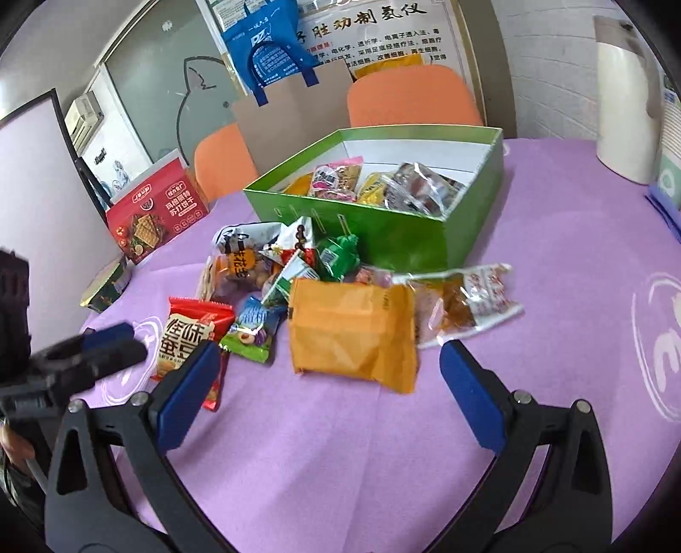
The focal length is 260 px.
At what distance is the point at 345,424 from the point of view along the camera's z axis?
0.143 meters

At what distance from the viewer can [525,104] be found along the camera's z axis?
0.582 meters

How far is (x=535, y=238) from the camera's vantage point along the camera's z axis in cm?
18.7

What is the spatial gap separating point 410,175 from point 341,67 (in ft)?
2.270

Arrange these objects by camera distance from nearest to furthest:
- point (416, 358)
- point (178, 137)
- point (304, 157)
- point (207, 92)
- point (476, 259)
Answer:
point (416, 358) → point (476, 259) → point (304, 157) → point (207, 92) → point (178, 137)

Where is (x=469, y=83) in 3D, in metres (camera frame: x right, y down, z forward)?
(0.531, -0.697, 0.700)

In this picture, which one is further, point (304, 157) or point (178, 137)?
point (178, 137)

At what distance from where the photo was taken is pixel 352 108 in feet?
2.008

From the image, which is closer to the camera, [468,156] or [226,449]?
[226,449]

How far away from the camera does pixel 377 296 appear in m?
0.158

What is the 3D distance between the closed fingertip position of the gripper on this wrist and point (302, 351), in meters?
0.047

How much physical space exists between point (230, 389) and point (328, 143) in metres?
0.387

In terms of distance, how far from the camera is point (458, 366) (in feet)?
0.290

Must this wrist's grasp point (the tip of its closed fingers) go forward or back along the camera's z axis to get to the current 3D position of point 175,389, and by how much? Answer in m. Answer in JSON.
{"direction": "back", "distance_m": 0.060}

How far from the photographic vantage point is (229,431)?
0.160 metres

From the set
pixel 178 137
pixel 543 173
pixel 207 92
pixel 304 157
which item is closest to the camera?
pixel 543 173

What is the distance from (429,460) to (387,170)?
377 millimetres

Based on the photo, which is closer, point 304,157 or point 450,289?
point 450,289

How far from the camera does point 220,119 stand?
1059 mm

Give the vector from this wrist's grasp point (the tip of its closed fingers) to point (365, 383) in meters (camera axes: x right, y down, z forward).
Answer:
(0.023, 0.040, 0.031)

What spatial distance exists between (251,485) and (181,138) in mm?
1556

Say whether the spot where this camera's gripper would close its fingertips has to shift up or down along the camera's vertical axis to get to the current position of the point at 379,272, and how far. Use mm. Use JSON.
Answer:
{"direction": "up", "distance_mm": 32}

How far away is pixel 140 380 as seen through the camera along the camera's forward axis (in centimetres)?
22.5

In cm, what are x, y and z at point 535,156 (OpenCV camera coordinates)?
(31.5, -16.9, 27.9)

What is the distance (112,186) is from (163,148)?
84.0 centimetres

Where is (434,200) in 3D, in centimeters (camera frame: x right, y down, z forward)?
(7.4, -4.7, 16.8)

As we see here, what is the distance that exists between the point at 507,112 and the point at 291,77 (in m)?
0.824
